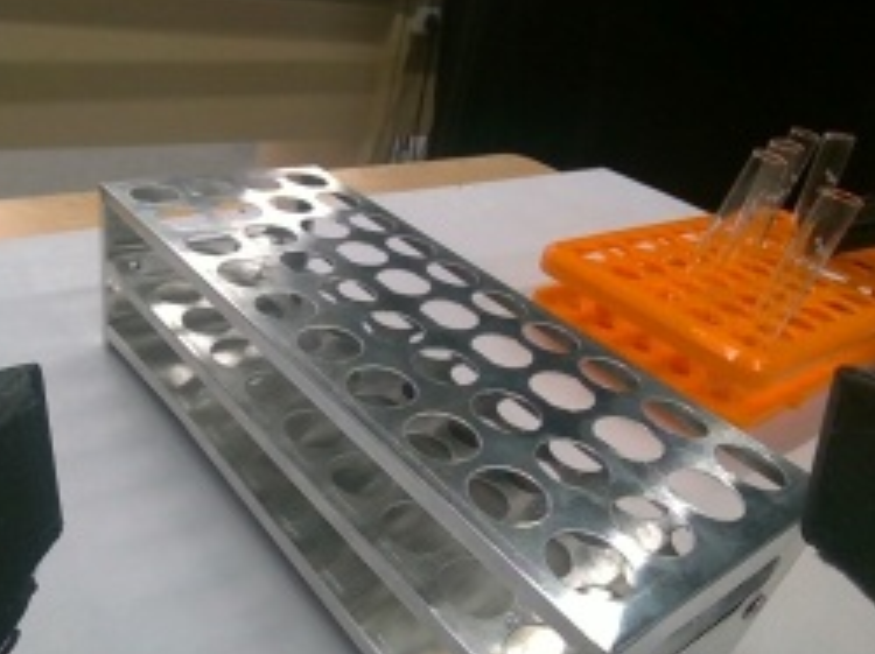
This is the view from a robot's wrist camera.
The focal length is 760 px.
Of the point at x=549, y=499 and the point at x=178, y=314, the point at x=549, y=499 is higher.
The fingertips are 12.3 cm off the table.
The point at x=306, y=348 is 7.5 cm above the table.
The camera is 18.3 cm above the table.
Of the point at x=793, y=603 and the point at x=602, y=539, the point at x=602, y=539 is higher.
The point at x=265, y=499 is 1.7 cm above the table.
